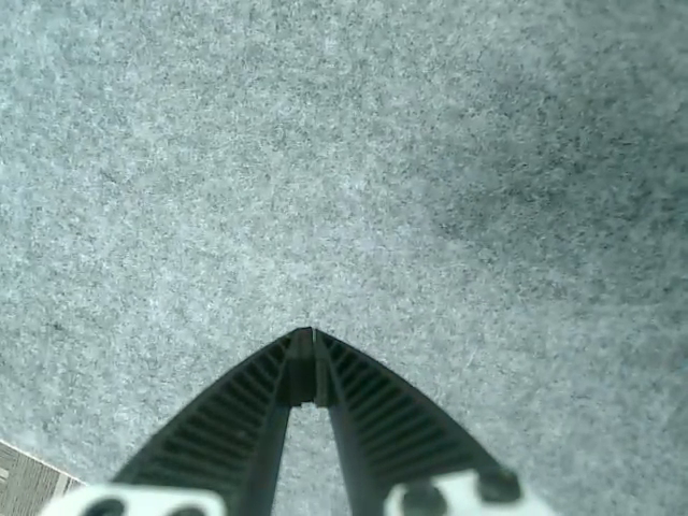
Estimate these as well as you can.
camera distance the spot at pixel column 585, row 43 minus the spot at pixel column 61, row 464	-0.07 m.
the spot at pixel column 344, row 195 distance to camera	0.21 m.
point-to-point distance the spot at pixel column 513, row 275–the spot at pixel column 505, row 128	0.06 m.
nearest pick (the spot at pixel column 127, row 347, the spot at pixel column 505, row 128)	The spot at pixel column 505, row 128.
